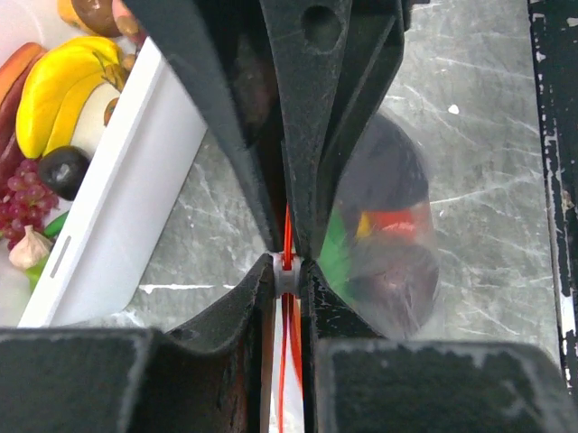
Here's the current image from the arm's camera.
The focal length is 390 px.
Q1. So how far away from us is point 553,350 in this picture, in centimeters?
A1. Depth: 31.5cm.

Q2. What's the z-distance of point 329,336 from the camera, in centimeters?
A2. I'd estimate 7.6cm.

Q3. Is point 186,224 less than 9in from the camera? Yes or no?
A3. No

